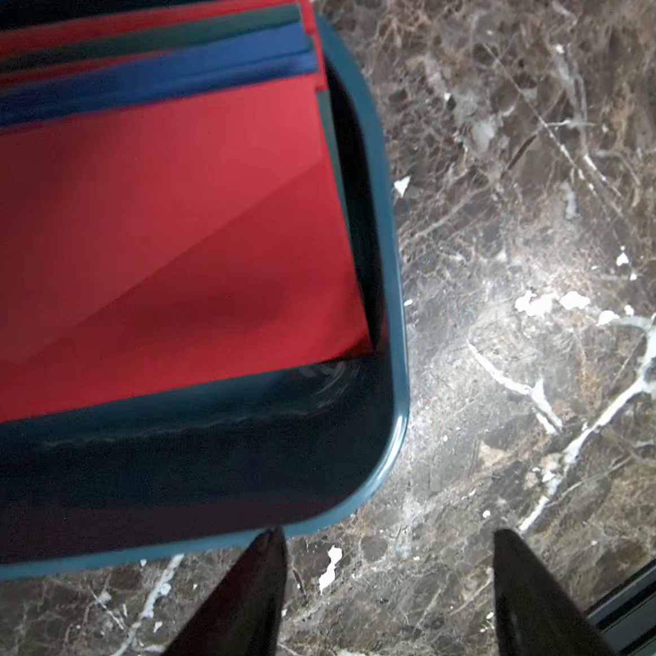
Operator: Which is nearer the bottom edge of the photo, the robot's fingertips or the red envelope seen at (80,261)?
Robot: The robot's fingertips
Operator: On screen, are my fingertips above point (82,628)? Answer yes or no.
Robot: Yes
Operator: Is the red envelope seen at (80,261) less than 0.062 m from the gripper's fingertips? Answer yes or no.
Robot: No
